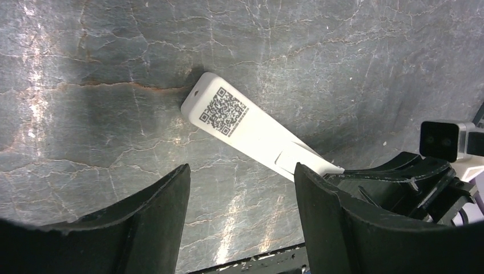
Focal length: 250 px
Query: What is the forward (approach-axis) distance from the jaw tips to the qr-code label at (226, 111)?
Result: 39 mm
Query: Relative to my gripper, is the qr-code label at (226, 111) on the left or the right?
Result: left
